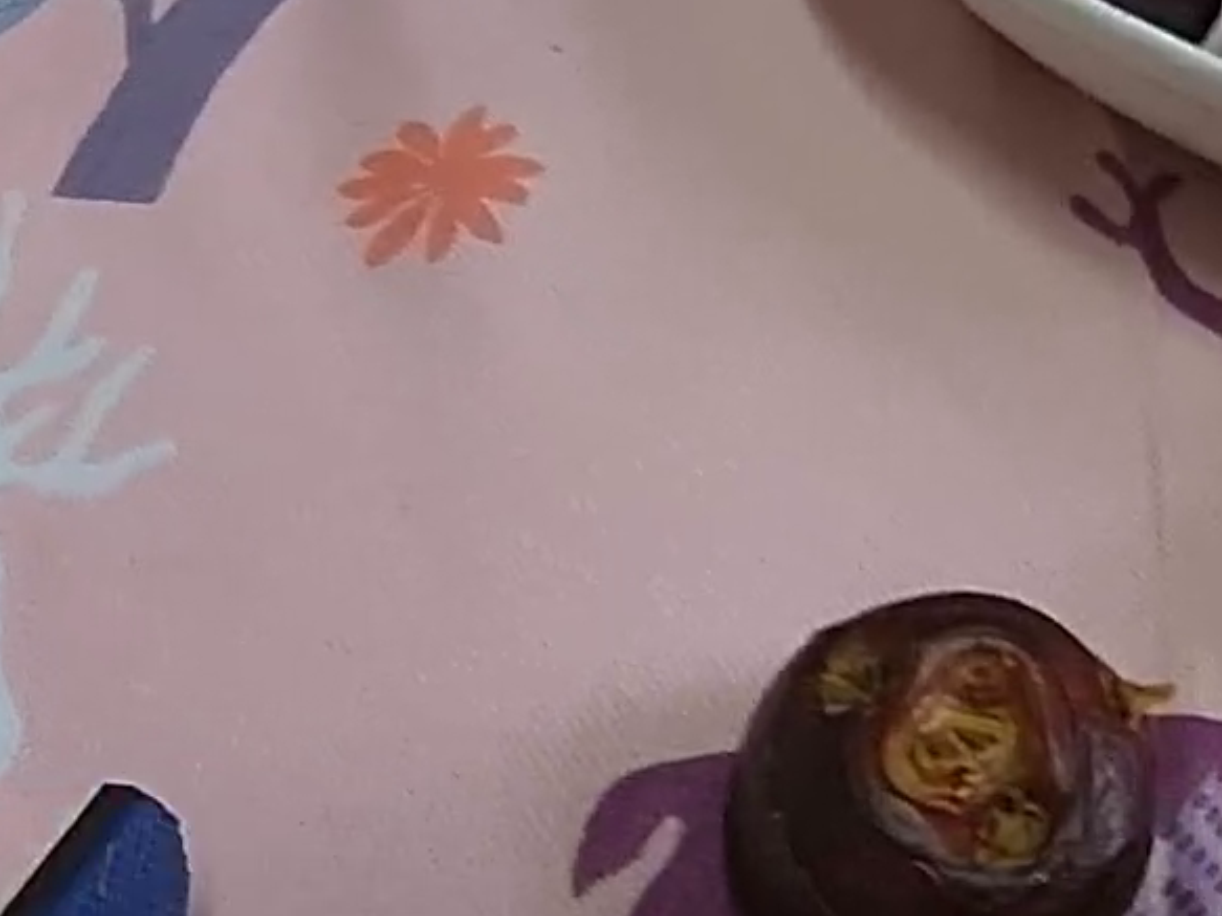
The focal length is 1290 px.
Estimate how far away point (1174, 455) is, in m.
0.16
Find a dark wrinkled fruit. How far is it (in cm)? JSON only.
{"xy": [942, 797], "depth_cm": 11.1}
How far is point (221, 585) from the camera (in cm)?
15.3
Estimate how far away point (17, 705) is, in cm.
14.1
